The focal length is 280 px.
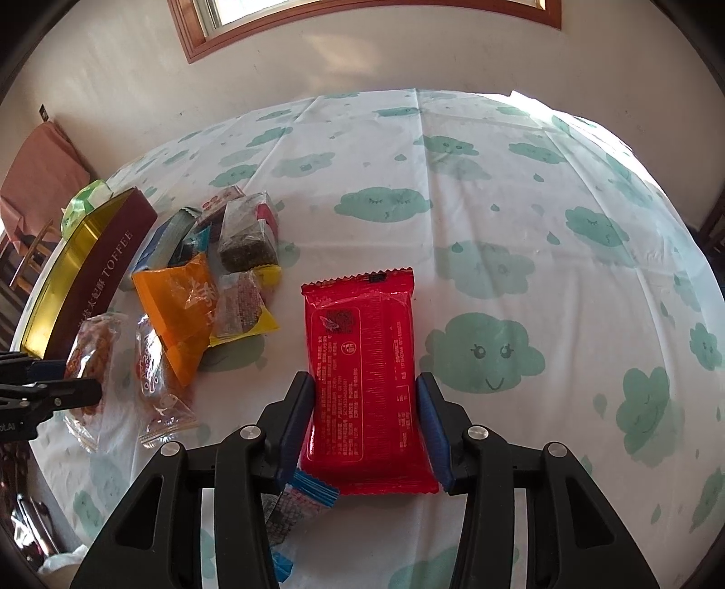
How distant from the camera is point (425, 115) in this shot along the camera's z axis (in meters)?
0.29

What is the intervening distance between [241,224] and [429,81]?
104.8 cm

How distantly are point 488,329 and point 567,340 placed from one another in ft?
0.17

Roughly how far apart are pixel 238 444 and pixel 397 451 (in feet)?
0.20

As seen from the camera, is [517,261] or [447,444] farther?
[517,261]

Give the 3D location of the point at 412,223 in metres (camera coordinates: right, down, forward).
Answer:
(0.034, -0.057, 0.184)

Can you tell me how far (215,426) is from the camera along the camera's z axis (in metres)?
0.13

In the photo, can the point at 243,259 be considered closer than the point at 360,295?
No

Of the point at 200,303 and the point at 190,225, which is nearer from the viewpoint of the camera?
the point at 200,303

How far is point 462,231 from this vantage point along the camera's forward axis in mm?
175

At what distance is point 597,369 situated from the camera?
113mm

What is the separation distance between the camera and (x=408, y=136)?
0.26m

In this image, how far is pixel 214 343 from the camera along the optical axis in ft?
0.44

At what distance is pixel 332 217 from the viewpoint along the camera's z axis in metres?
0.20

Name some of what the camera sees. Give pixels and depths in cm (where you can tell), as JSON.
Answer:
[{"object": "red packet", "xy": [364, 380], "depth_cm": 11.4}, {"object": "wall", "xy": [113, 81]}]

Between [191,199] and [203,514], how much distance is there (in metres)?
0.31

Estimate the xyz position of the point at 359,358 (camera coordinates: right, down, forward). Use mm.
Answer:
(-2, 22, 119)

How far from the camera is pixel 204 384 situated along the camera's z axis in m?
0.14
